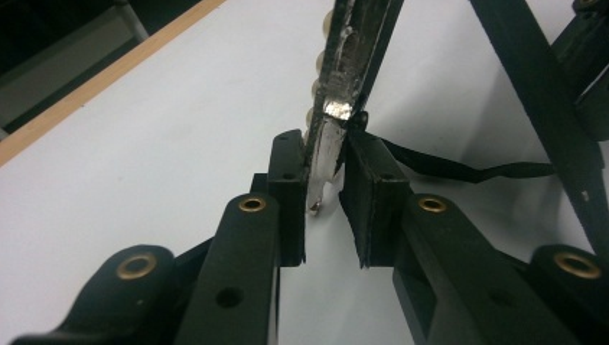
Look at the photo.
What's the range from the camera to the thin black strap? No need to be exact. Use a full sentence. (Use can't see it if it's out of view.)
The distance between the lens and the thin black strap is 16 cm.
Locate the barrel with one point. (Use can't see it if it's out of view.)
can't see it
